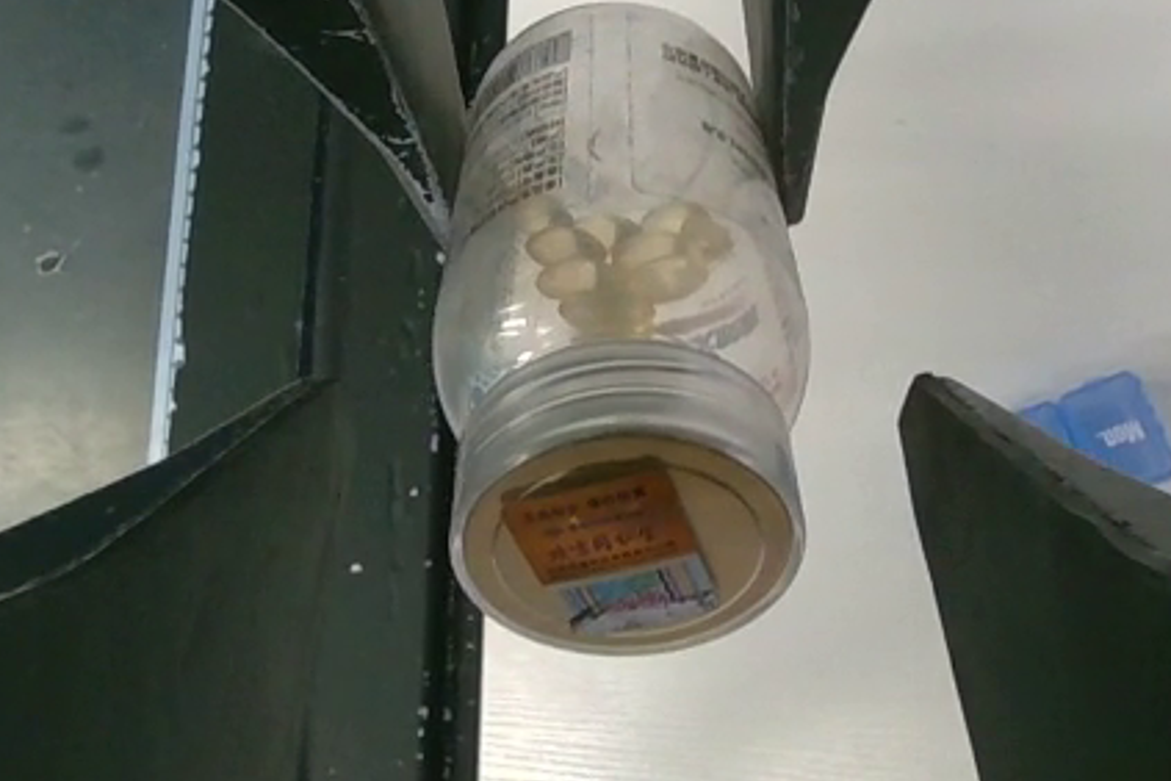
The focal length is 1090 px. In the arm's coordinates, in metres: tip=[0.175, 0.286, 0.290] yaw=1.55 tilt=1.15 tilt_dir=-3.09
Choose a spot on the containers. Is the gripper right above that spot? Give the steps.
Containers: pixel (1111, 425)
Spot straight below the gripper: (624, 400)
Offset right in the image ~ 0.130 m
Offset up in the image ~ 0.024 m (as if seen from straight overhead; perspective puts the point's pixel below the landing spot)
Image right, in the arm's axes = (cos(yaw), sin(yaw)) = (cos(1.55), sin(1.55)) = (0.021, 1.000)
Image up, in the arm's axes = (-sin(yaw), cos(yaw)) = (-1.000, 0.021)
Move = offset right * image right + offset up * image up = 0.130 * (0.021, 1.000) + 0.024 * (-1.000, 0.021) = (-0.021, 0.131) m
Target = tip + move = (0.175, 0.286) + (-0.021, 0.131) = (0.154, 0.417) m
Length of the move = sqrt((-0.021)**2 + 0.131**2) = 0.133 m
Lined up (within 0.02 m)? 0.133 >= 0.02, so no
